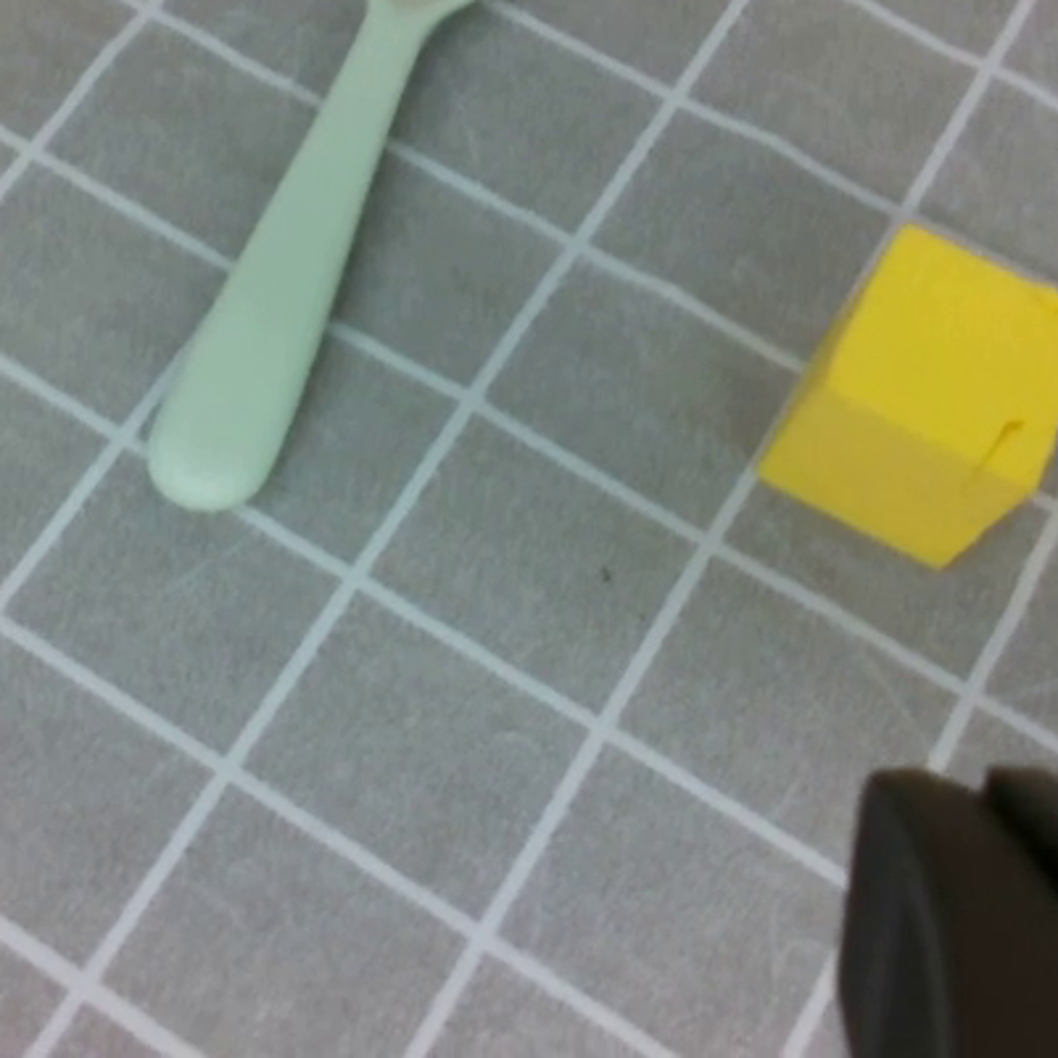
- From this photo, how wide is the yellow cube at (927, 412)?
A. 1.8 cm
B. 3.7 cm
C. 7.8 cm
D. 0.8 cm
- B
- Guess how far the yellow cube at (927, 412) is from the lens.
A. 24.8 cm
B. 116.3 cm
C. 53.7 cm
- A
